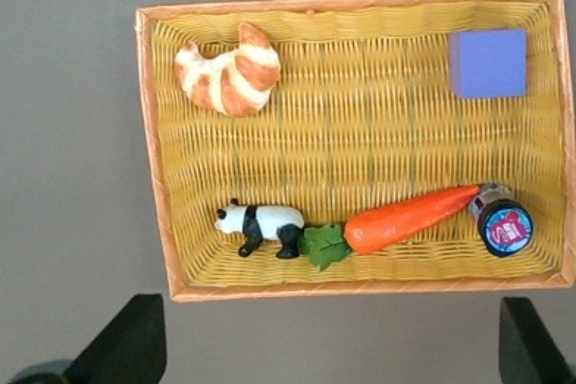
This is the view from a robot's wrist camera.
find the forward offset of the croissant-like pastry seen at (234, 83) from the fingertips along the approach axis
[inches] 15.0
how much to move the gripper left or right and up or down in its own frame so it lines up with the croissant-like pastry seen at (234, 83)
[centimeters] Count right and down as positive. -11.6, -5.9
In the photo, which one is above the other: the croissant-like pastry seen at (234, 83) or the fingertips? the croissant-like pastry seen at (234, 83)
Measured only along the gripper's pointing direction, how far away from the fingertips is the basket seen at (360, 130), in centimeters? 42.8
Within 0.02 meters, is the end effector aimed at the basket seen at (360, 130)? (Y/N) Y
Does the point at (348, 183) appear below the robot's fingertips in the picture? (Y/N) N
